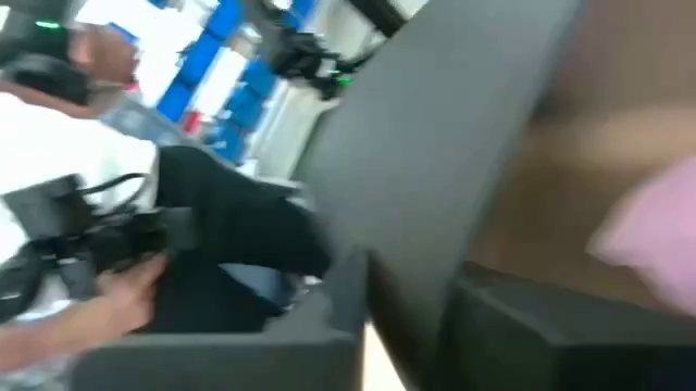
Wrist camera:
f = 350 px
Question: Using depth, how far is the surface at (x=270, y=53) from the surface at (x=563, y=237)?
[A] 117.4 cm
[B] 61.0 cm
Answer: B

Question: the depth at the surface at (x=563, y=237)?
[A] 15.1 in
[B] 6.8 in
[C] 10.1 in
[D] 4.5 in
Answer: C

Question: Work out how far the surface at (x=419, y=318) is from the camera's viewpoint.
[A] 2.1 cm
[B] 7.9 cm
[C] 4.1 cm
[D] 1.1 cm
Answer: B

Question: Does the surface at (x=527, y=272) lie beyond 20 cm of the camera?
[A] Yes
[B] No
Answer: A

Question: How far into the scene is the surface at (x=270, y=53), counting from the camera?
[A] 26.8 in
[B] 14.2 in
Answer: A

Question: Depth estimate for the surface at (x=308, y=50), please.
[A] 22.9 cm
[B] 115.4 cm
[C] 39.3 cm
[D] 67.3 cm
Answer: D

